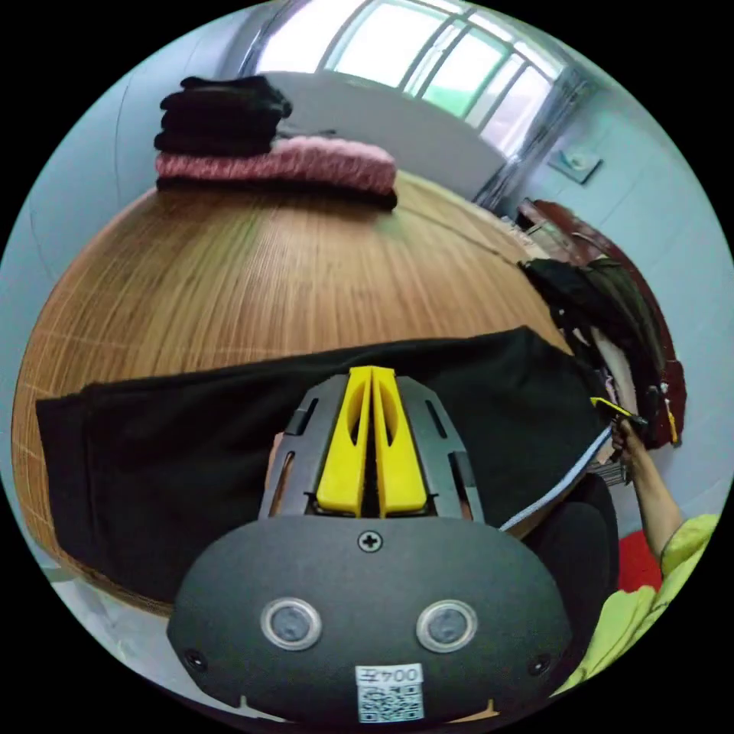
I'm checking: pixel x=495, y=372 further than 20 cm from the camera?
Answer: Yes.
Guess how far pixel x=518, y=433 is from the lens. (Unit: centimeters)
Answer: 25.8 cm.
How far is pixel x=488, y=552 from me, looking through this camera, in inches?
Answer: 1.6 in.
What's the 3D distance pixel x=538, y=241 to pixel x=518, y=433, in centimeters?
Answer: 241.2 cm.
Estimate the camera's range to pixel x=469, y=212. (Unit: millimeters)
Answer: 1107 mm.
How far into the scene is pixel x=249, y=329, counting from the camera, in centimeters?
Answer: 22.5 cm.
